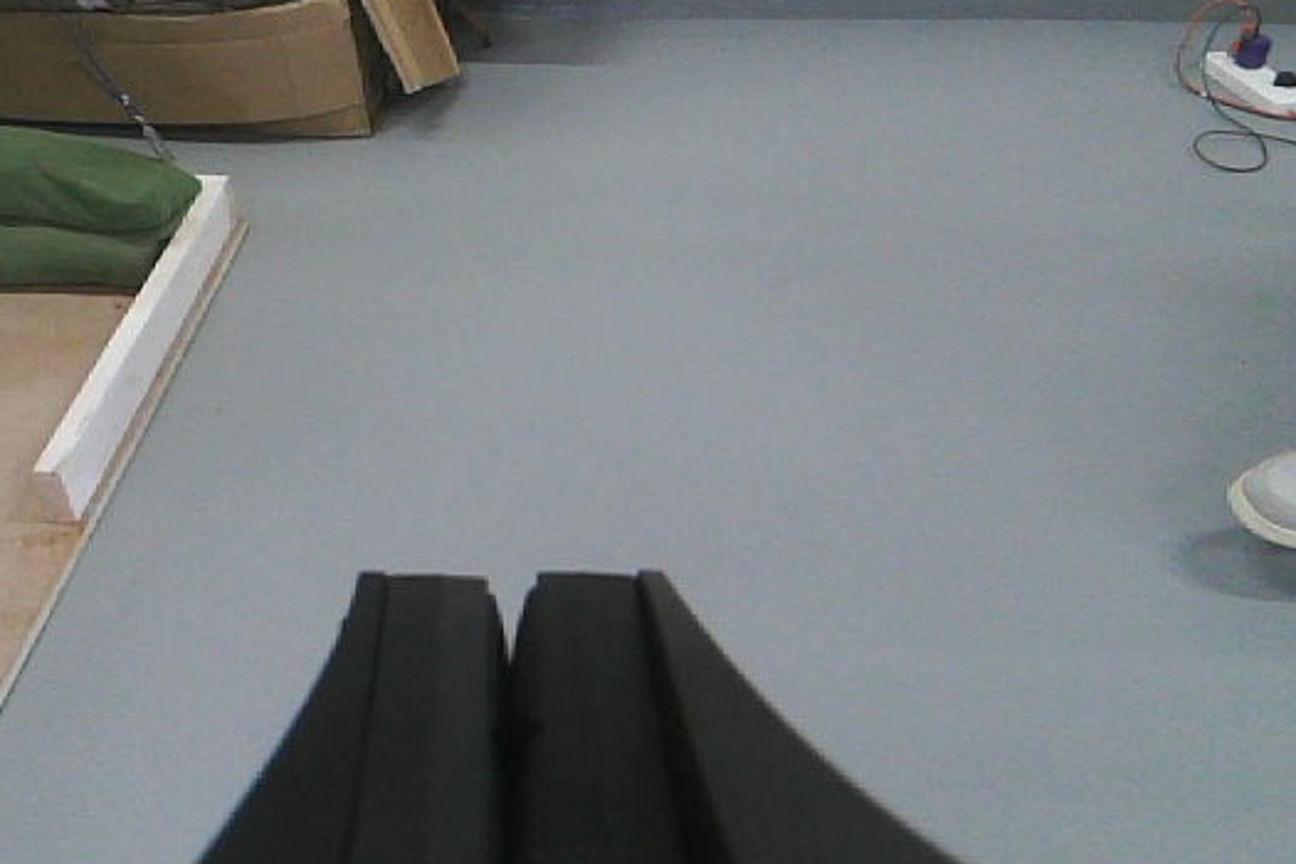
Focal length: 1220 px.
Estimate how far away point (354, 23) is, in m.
2.04
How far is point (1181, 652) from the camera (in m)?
1.22
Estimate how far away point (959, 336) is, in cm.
164.5
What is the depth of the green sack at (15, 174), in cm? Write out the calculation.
True span ≈ 12.7 cm
Endpoints: (12, 221), (18, 130)
Span in the image = √((18 - 12)² + (221 - 130)²) = 91 px
Depth = focal length × true span / span in the image = 1220 × 12.7 / 91 = 170.3 cm
